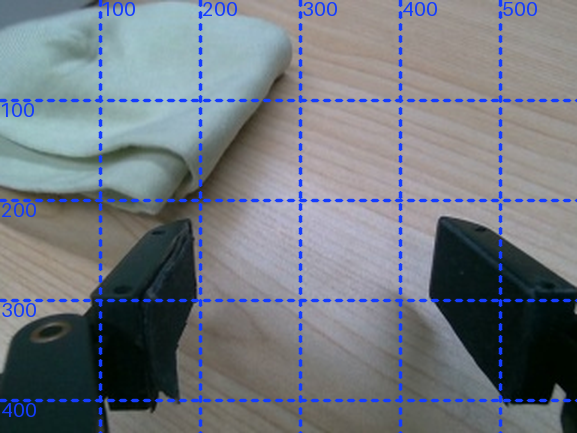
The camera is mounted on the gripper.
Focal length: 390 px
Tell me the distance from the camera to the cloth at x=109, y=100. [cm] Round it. 13 cm
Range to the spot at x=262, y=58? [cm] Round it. 14 cm
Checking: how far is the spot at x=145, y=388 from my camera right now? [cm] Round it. 6 cm
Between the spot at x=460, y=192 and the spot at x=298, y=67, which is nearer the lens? the spot at x=460, y=192
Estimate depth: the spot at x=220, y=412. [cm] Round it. 10 cm
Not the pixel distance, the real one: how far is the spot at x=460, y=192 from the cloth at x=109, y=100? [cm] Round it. 12 cm
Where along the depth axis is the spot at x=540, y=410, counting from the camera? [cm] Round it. 9 cm
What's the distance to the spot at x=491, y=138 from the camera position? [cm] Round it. 15 cm
